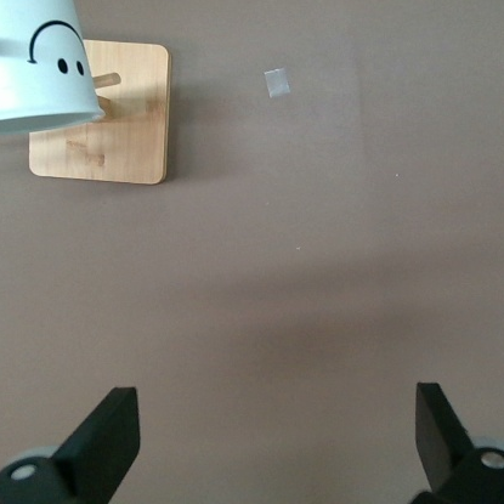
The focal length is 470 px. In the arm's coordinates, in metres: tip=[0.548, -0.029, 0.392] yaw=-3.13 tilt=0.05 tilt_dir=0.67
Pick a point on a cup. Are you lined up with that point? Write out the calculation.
Cup: at (4, 49)
Spot straight below the gripper: (316, 229)
Gap right in the picture ≈ -0.167 m
Gap up in the picture ≈ 0.150 m
Picture right, in the arm's axes = (cos(yaw), sin(yaw)) = (cos(-3.13), sin(-3.13)) = (-1.000, -0.012)
Picture up, in the arm's axes = (-sin(yaw), cos(yaw)) = (0.012, -1.000)
Move = gap right * picture right + gap up * picture up = -0.167 * (-1.000, -0.012) + 0.150 * (0.012, -1.000) = (0.169, -0.148) m
Goal = tip + move = (0.548, -0.029) + (0.169, -0.148) = (0.717, -0.177) m
Length of the move = sqrt(0.169^2 + (-0.148)^2) = 0.225 m
Lined up (within 0.02 m)? 0.225 >= 0.02, so no
